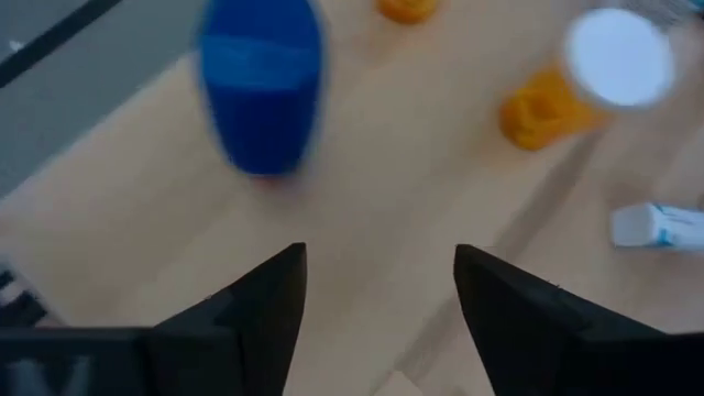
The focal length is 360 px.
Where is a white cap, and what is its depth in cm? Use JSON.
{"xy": [619, 58], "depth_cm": 14.5}
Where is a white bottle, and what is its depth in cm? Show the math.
Pixel: (649, 224)
Opposite edges: (656, 247), (658, 205)
Apparent size = sqrt((658 - 656)**2 + (247 - 205)**2) = 42 px
Real size ~ 3.7 cm
Distance from the camera = focal length * real size / apparent size = 360 * 3.7 / 42 = 31.7 cm
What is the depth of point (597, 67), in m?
0.143
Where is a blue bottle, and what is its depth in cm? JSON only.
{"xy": [260, 34], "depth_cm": 10.4}
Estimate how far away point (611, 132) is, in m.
0.383
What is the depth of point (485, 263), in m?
0.090
